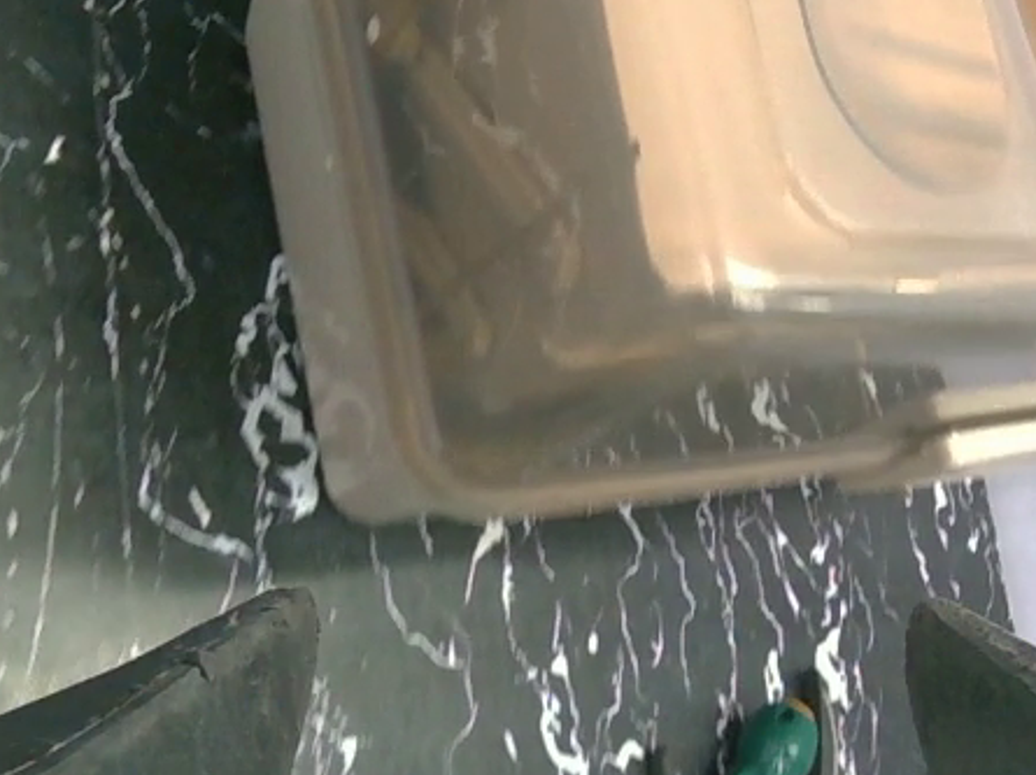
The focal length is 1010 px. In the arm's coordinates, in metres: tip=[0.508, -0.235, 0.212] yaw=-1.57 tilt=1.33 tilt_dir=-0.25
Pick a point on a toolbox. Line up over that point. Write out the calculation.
Toolbox: pixel (862, 208)
Spot straight below the gripper: (109, 724)
Offset right in the picture ≈ 0.049 m
Offset up in the picture ≈ 0.088 m
Picture right, in the arm's axes = (cos(yaw), sin(yaw)) = (cos(-1.57), sin(-1.57)) = (0.001, -1.000)
Picture up, in the arm's axes = (-sin(yaw), cos(yaw)) = (1.000, 0.001)
Move = offset right · picture right + offset up · picture up = 0.049 · (0.001, -1.000) + 0.088 · (1.000, 0.001) = (0.088, -0.049) m
New position = tip + move = (0.508, -0.235) + (0.088, -0.049) = (0.596, -0.284) m
Distance to move = √(0.088² + (-0.049)²) = 0.101 m
Lined up before the move (within 0.02 m)? 0.101 ≥ 0.02, so no
